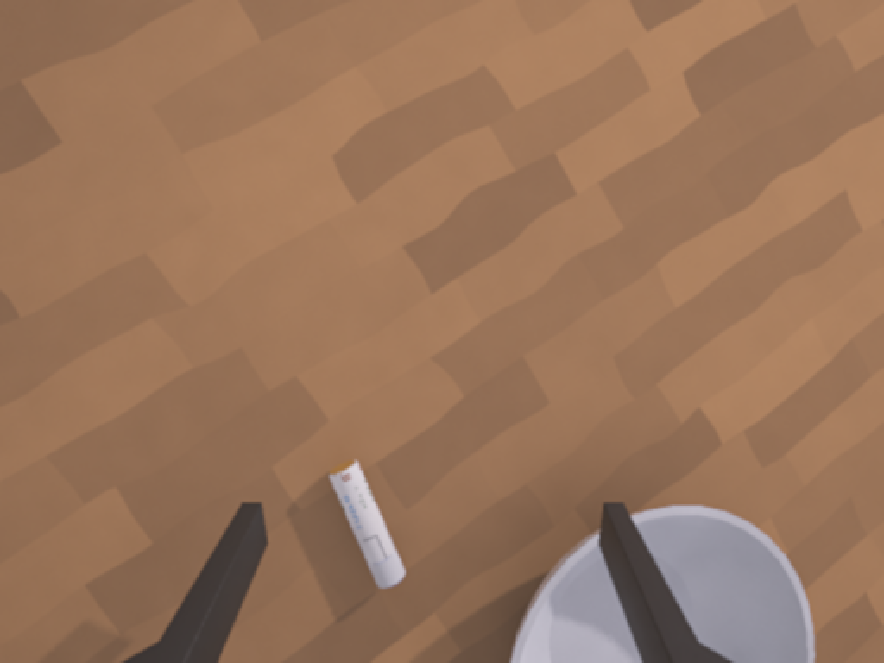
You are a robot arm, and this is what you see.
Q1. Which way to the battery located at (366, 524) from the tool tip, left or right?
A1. left

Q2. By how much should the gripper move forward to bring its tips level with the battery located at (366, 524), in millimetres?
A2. 19 millimetres

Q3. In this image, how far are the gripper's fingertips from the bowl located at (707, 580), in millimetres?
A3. 131 millimetres

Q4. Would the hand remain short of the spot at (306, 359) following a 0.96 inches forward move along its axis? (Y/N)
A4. Y

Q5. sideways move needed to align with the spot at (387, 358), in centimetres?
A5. 1.7 centimetres to the left

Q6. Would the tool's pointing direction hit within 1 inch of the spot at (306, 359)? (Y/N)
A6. N

